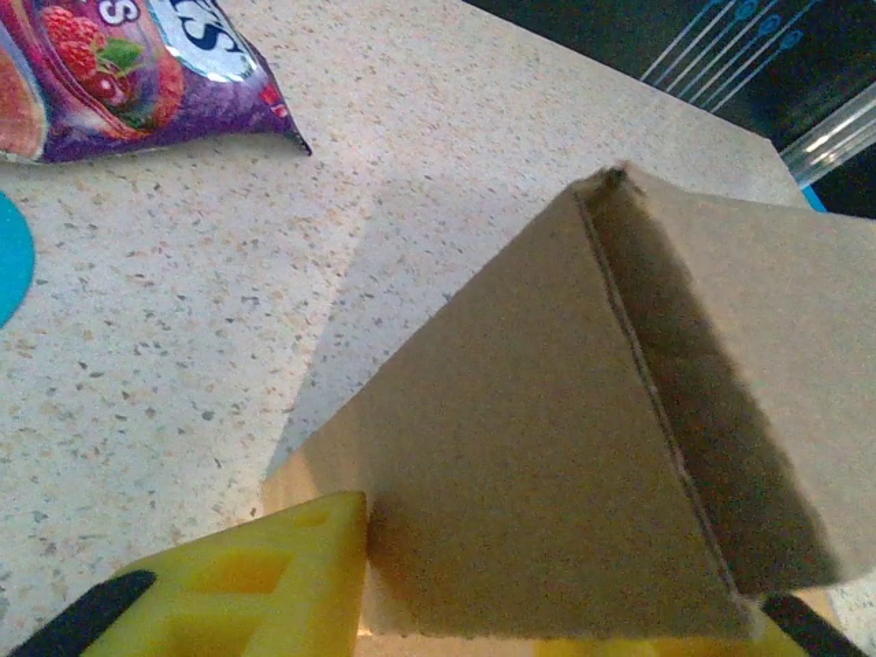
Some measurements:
**Question:** Left or right: where is the purple snack packet relative to the jaws?
**Answer:** Left

**Question:** Which way should the end effector shift to line up with the cardboard at (661,331), left or right?
**Answer:** Right

